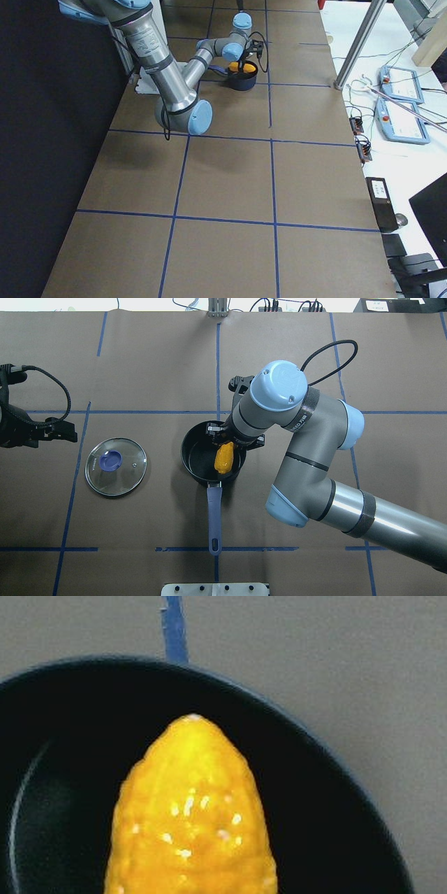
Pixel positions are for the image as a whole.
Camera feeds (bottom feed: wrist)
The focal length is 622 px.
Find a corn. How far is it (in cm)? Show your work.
Pixel: (191, 866)
Opposite edges: (109, 854), (272, 854)
Size in the image = 272 - 109 = 163 px
Physical size: about 4.5 cm
Distance from the camera = focal length * physical size / size in the image = 622 * 4.5 / 163 = 17.2 cm
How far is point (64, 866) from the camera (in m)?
0.279
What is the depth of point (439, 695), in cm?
24.4
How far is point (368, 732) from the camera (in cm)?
25.1
